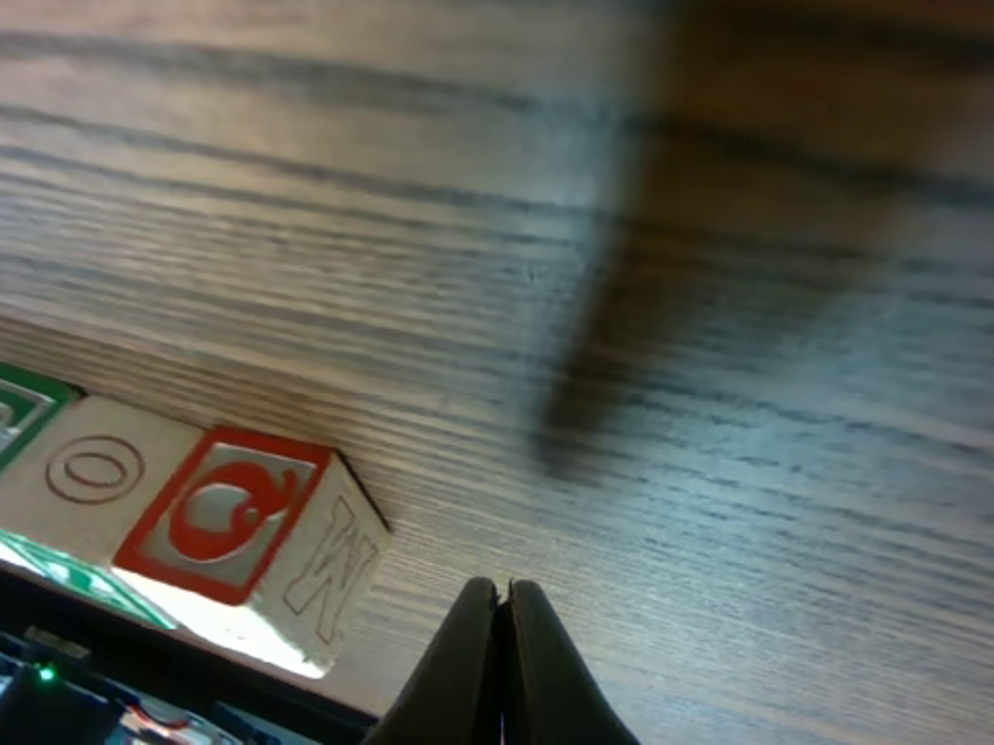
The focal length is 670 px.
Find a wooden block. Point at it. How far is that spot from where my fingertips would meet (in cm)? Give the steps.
Where the fingertips would meet: at (497, 616), depth ≈ 9.5 cm
Wooden block: at (259, 539), depth ≈ 10.6 cm
Forward = object depth - fingertip depth = 10.6 - 9.5 = 1.1 cm
Right of the fingertips ≈ -3.8 cm
Down from the fingertips ≈ -0.8 cm
Straight-line distance = √(forward² + right² + down²) = √(1.1² + (-3.8)² + (-0.8)²) = 4.0 cm
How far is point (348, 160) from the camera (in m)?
0.065
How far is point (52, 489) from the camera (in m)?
0.121
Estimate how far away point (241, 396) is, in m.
0.113
